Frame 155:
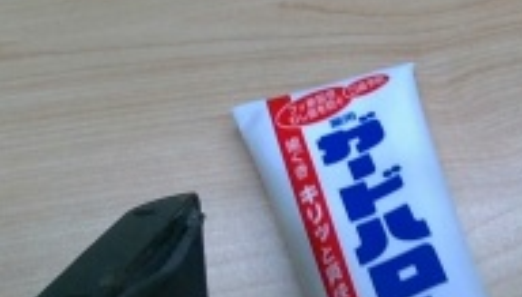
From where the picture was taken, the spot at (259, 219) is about 7.3 inches away.
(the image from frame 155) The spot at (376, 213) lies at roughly 5.9 inches from the camera.
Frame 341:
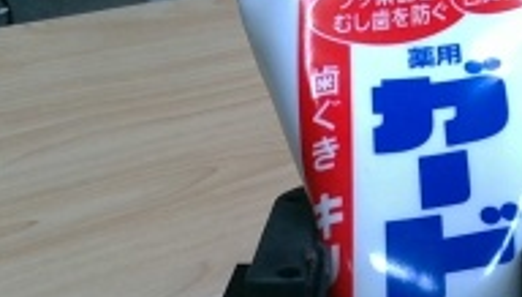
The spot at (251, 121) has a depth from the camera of 15.0 inches.
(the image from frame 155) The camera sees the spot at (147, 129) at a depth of 8.2 inches.
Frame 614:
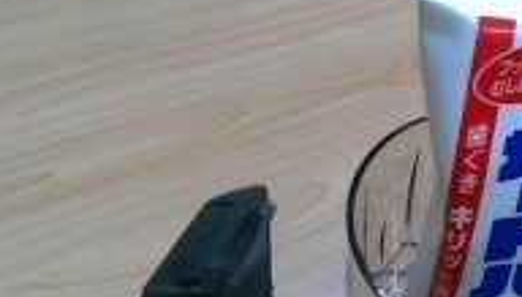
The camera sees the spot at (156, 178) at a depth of 11.5 inches.
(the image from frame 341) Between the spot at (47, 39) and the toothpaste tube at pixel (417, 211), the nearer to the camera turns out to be the toothpaste tube at pixel (417, 211).
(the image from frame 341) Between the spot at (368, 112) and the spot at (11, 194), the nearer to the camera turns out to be the spot at (368, 112).
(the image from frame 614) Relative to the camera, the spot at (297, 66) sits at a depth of 13.4 inches.
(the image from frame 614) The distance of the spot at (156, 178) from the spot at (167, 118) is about 1.6 inches.
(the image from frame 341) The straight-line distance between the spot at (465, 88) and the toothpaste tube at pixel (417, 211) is 0.7 inches.
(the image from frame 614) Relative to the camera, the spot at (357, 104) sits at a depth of 12.4 inches.
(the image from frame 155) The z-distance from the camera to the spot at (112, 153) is 8.1 inches.
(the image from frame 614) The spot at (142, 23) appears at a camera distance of 14.8 inches.
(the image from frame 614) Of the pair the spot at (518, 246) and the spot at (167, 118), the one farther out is the spot at (167, 118).
